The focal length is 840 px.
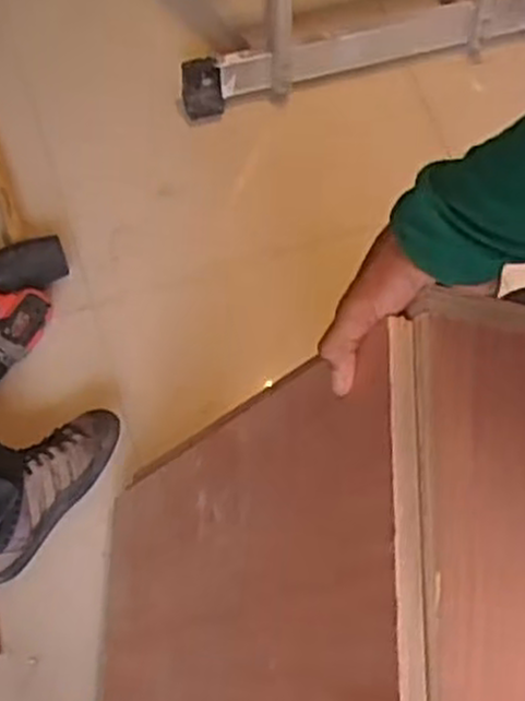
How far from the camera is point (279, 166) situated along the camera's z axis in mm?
1340

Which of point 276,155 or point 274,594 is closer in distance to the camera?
point 274,594

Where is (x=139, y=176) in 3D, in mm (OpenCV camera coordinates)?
(-190, -261, 1297)

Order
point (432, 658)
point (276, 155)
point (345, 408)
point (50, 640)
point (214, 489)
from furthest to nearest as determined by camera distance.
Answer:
point (276, 155)
point (50, 640)
point (214, 489)
point (345, 408)
point (432, 658)

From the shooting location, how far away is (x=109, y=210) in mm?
1273

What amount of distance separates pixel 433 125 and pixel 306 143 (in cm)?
20.3

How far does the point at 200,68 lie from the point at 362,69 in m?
0.252

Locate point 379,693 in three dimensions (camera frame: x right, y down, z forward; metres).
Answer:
(0.069, 0.203, 0.489)

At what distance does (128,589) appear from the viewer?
37.78 inches

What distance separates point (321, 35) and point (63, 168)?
0.436m

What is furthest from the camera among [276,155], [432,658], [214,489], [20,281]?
[276,155]

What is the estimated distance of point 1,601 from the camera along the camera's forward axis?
1.062 m

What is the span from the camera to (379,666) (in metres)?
0.495

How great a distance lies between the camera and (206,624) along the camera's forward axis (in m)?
0.737

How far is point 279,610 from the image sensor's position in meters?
0.611

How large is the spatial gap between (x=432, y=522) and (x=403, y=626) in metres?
0.065

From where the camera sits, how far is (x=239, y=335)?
4.137 feet

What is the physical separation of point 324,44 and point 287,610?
96.5 cm

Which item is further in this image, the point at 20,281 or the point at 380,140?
the point at 380,140

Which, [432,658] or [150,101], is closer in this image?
[432,658]

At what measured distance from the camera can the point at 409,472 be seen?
51.9 cm

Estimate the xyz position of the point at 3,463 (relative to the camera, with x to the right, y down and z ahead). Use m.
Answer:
(-0.322, 0.141, 1.012)

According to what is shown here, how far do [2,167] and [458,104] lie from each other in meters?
0.714
